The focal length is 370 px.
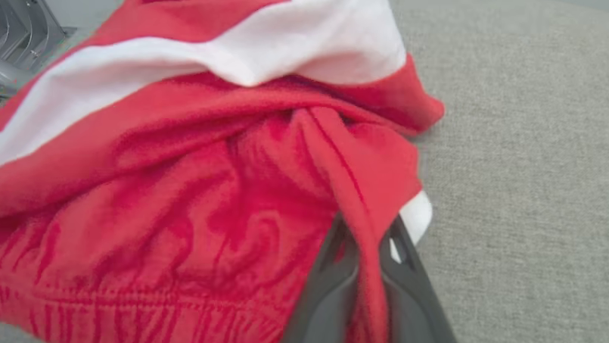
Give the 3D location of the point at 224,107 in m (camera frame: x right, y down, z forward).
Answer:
(-0.026, -0.021, 0.129)

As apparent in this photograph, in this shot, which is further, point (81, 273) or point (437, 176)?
point (437, 176)

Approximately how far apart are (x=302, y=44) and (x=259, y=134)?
3.4 cm

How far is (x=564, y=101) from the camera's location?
0.181 metres

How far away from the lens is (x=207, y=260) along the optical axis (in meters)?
0.120

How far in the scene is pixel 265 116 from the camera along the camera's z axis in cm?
13.6

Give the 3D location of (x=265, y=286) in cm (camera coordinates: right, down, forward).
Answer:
(-1.2, 3.6, 11.6)

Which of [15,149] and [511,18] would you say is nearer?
[15,149]

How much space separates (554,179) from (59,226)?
0.191m

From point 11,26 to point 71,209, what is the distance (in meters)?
0.744

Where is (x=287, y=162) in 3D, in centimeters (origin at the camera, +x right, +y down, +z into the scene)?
(-0.5, -0.3, 12.3)

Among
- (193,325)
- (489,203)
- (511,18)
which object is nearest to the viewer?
(193,325)

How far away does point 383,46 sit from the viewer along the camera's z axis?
0.133 meters

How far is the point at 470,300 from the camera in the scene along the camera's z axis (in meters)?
0.124

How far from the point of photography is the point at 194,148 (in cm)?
13.3

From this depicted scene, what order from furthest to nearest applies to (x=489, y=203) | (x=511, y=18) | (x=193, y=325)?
1. (x=511, y=18)
2. (x=489, y=203)
3. (x=193, y=325)

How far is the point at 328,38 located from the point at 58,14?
741 millimetres

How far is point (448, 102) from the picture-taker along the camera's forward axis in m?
0.183

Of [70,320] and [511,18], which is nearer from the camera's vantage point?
[70,320]

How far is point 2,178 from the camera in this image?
124 millimetres

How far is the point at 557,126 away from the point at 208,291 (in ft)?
0.573

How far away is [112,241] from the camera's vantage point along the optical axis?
0.391ft

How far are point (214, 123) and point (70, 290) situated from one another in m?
0.068
